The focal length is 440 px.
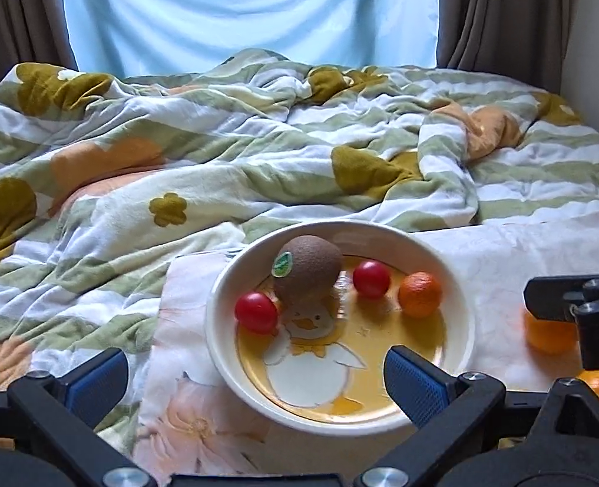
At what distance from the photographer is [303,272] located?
31.7 centimetres

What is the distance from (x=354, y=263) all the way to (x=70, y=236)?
538 mm

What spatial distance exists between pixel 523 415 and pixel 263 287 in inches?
10.78

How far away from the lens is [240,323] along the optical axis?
1.053ft

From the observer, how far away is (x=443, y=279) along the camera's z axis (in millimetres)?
327

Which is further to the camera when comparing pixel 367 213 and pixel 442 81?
pixel 442 81

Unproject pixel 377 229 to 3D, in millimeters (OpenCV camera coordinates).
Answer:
(65, -12, 364)

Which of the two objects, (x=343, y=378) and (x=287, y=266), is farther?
(x=287, y=266)

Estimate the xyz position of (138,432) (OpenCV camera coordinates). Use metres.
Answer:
(-0.103, 0.124, 0.253)

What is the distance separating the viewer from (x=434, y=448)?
0.07 m

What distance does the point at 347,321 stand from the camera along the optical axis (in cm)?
32.6

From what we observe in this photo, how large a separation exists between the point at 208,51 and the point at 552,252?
130.6 cm

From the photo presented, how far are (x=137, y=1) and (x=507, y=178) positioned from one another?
122.7 cm

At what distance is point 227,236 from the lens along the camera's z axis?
0.69 metres

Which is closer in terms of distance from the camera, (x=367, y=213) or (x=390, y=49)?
(x=367, y=213)

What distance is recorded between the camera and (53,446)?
64mm

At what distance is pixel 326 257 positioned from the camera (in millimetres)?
327

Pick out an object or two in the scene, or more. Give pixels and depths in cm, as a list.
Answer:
- small orange mandarin (420, 293): 30.9 cm
- brown kiwi (308, 259): 32.1 cm
